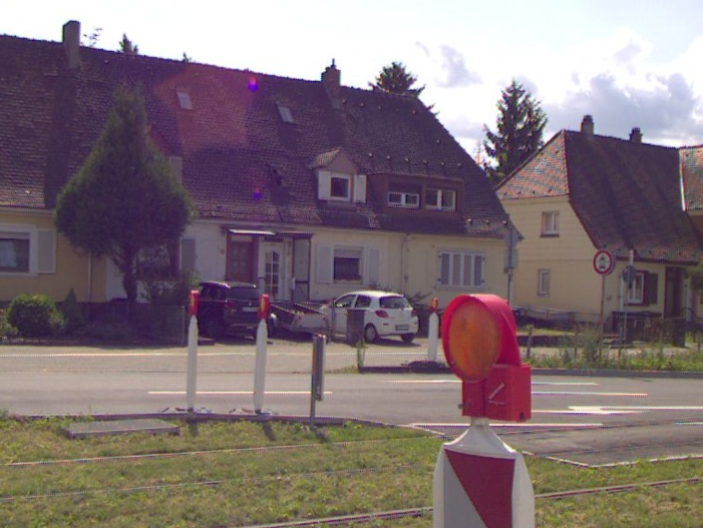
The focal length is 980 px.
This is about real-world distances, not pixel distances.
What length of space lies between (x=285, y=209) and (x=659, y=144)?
2684 centimetres

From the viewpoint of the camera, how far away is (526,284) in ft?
154

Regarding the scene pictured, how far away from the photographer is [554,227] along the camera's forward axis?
1797 inches

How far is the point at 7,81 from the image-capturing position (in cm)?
3207

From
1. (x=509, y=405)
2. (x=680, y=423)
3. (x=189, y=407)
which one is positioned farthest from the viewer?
(x=680, y=423)

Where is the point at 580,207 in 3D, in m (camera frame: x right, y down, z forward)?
(10.13, -2.39, 45.05)

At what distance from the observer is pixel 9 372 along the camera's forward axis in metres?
15.9

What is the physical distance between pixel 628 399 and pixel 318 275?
791 inches

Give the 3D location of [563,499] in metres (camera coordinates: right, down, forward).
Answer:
(1.74, 1.88, 8.28)

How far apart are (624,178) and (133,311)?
28461 millimetres

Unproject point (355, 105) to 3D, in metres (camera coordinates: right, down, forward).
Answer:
(0.09, -6.27, 40.98)

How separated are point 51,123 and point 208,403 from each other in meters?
21.4

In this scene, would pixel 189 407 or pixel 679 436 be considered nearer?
pixel 189 407

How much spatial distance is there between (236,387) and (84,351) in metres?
7.13

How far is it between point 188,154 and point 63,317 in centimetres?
991

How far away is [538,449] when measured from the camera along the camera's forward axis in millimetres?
10858

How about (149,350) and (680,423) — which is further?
(149,350)

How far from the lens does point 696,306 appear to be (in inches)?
1903

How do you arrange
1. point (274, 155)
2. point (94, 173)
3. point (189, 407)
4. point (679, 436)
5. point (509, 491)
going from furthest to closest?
point (274, 155), point (94, 173), point (679, 436), point (189, 407), point (509, 491)

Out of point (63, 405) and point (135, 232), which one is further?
point (135, 232)

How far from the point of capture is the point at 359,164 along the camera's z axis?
1513 inches

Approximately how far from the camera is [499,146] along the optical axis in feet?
202

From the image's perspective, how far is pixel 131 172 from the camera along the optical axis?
27.8m
